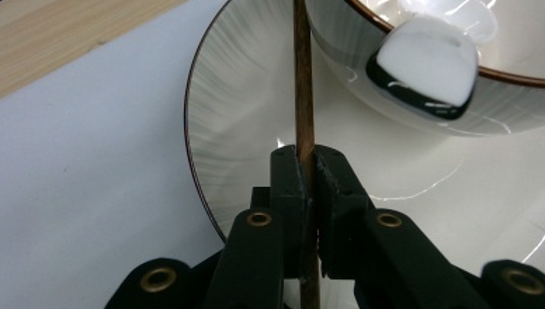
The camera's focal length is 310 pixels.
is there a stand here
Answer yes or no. No.
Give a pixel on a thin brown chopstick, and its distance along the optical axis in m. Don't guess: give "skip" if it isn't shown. [304, 75], 0.105 m
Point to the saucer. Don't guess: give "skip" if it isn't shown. [247, 124]
